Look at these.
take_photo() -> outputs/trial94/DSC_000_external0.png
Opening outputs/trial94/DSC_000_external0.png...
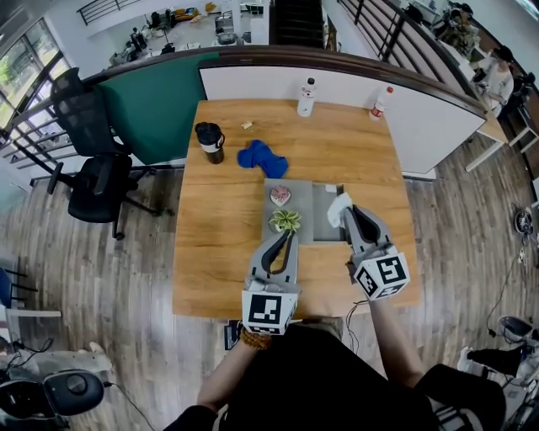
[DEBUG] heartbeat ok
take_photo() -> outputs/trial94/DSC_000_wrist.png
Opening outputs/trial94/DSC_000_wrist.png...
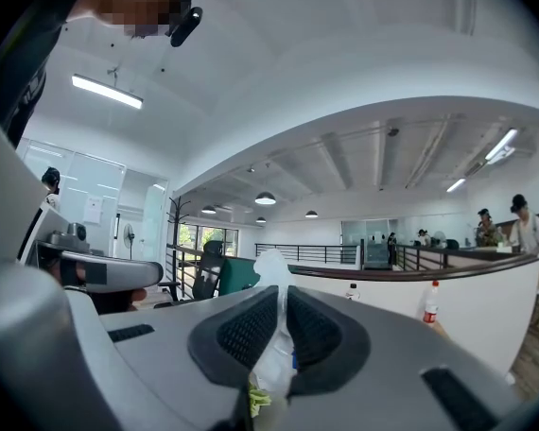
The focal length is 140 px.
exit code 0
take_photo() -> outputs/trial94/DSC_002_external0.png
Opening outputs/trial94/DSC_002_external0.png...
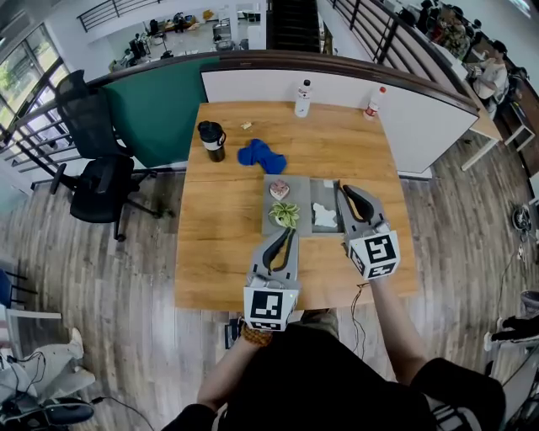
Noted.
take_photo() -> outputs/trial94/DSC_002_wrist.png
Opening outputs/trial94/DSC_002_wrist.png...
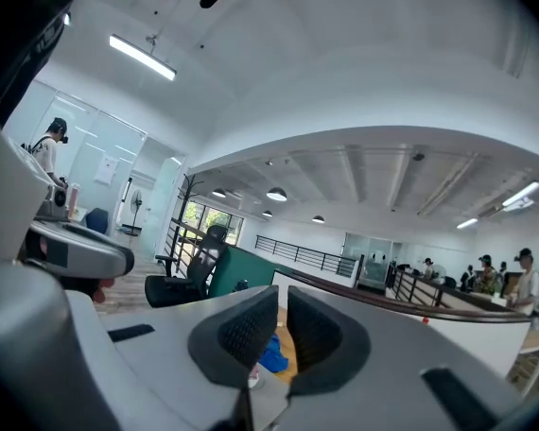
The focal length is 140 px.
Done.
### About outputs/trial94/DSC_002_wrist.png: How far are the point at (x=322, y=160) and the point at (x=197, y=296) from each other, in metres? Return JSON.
{"result_m": 4.10}

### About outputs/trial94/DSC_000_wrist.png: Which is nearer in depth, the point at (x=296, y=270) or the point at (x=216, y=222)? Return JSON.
{"result": "point at (x=296, y=270)"}

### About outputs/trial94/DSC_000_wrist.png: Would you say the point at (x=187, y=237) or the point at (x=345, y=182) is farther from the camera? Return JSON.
{"result": "point at (x=187, y=237)"}

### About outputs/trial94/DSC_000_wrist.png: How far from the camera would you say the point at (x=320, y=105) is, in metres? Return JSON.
{"result_m": 0.99}

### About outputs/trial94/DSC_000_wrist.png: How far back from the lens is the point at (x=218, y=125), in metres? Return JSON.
{"result_m": 2.11}

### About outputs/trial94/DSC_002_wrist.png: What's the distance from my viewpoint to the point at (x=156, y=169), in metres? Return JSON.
{"result_m": 3.04}

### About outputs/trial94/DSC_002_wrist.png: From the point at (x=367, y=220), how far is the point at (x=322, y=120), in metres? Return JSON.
{"result_m": 5.35}

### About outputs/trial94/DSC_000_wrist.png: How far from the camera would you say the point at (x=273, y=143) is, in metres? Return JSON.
{"result_m": 1.36}

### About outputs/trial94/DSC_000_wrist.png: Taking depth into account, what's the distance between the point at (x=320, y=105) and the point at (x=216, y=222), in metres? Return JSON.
{"result_m": 6.04}

